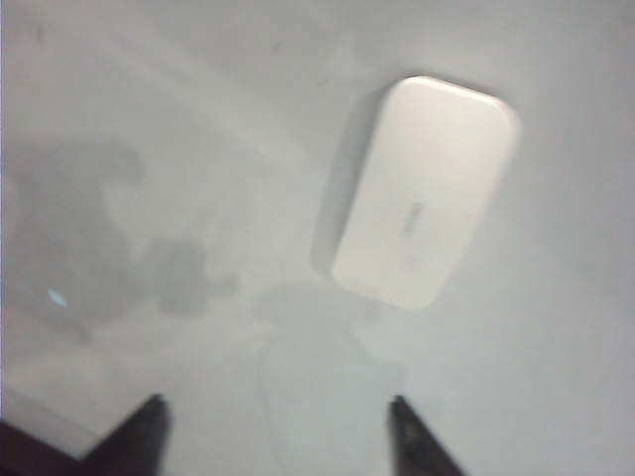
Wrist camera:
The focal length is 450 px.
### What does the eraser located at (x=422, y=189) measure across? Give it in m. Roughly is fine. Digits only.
0.07

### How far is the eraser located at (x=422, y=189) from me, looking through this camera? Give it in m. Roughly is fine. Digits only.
0.25

